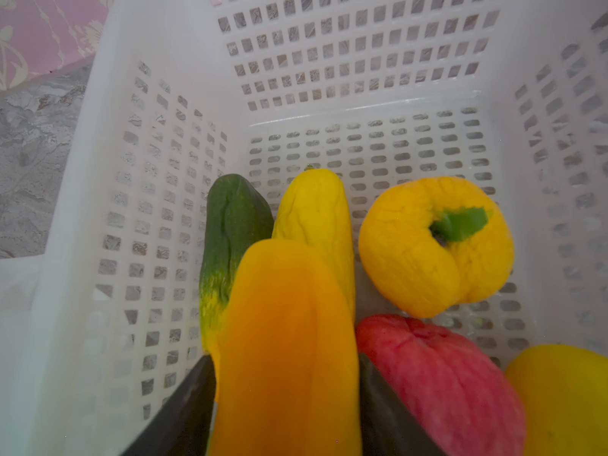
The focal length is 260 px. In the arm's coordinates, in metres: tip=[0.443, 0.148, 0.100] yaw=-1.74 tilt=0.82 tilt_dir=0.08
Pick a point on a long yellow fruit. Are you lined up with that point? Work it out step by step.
Long yellow fruit: at (288, 399)
Spot straight below the gripper: (278, 368)
Gap right in the picture ≈ 0.008 m
Gap up in the picture ≈ -0.004 m
Picture right, in the arm's axes = (cos(yaw), sin(yaw)) = (cos(-1.74), sin(-1.74)) = (-0.168, -0.986)
Picture up, in the arm's axes = (-sin(yaw), cos(yaw)) = (0.986, -0.168)
Move = gap right × picture right + gap up × picture up = 0.008 × (-0.168, -0.986) + (-0.004) × (0.986, -0.168) = (-0.005, -0.007) m
New position = tip + move = (0.443, 0.148) + (-0.005, -0.007) = (0.438, 0.141) m
Distance to move = √((-0.005)² + (-0.007)²) = 0.009 m
Lined up (within 0.02 m)? 0.009 < 0.02, so yes
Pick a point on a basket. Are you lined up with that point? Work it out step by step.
Basket: at (493, 92)
Spot straight below the gripper: (278, 368)
Gap right in the picture ≈ 0.133 m
Gap up in the picture ≈ 0.152 m
Picture right, in the arm's axes = (cos(yaw), sin(yaw)) = (cos(-1.74), sin(-1.74)) = (-0.168, -0.986)
Picture up, in the arm's axes = (-sin(yaw), cos(yaw)) = (0.986, -0.168)
Move = gap right × picture right + gap up × picture up = 0.133 × (-0.168, -0.986) + 0.152 × (0.986, -0.168) = (0.128, -0.157) m
New position = tip + move = (0.443, 0.148) + (0.128, -0.157) = (0.571, -0.009) m
Distance to move = √(0.128² + (-0.157)²) = 0.203 m
Lined up (within 0.02 m)? 0.203 ≥ 0.02, so no
